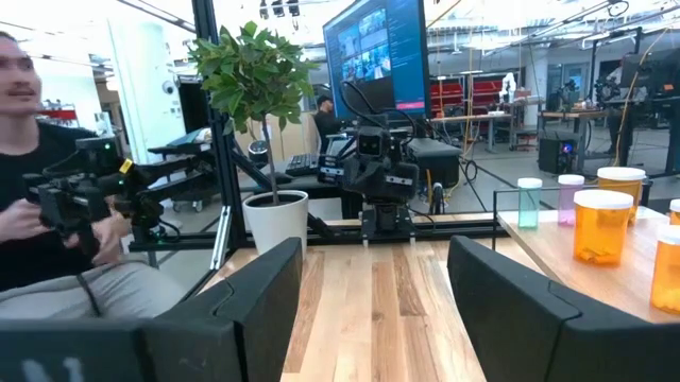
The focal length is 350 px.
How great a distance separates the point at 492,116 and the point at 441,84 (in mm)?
849

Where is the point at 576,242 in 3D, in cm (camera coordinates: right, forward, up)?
(23.7, 34.8, -5.0)

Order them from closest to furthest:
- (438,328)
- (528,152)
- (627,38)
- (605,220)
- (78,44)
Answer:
(605,220), (438,328), (78,44), (627,38), (528,152)

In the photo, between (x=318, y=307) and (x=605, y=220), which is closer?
(x=605, y=220)

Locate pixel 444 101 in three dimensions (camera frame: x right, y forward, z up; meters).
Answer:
(1.410, 4.830, 1.291)

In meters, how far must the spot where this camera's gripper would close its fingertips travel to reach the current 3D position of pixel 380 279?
0.544

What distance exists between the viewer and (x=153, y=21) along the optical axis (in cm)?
374.9

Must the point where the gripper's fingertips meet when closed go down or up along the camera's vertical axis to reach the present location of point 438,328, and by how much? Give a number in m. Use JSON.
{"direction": "down", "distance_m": 0.172}

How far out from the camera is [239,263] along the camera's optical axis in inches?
29.28

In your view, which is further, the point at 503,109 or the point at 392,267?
the point at 503,109

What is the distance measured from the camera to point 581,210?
32.9cm

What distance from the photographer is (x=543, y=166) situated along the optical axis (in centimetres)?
452.4

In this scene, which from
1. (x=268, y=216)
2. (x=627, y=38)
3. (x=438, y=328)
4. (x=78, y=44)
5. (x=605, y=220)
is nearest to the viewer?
(x=605, y=220)

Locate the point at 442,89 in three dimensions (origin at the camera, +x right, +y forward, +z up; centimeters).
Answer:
(137.2, 480.1, 144.7)

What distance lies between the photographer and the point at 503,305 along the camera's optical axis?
0.076 metres

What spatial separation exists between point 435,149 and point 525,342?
1.288 m

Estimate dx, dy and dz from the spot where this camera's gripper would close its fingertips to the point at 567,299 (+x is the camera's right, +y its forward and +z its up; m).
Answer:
(0.032, -0.043, -0.002)

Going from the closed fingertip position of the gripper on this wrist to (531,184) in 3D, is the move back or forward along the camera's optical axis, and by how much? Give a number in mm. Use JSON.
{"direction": "forward", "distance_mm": 311}

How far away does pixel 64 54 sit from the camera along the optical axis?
11.961 feet

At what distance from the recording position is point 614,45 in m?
4.336

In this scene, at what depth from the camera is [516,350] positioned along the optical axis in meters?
0.071

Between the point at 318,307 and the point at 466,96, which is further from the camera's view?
the point at 466,96

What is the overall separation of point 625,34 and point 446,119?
231.8cm

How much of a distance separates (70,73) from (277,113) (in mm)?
4303

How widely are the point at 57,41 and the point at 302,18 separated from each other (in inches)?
103.27

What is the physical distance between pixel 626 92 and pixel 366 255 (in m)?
4.541

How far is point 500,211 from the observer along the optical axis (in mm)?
496
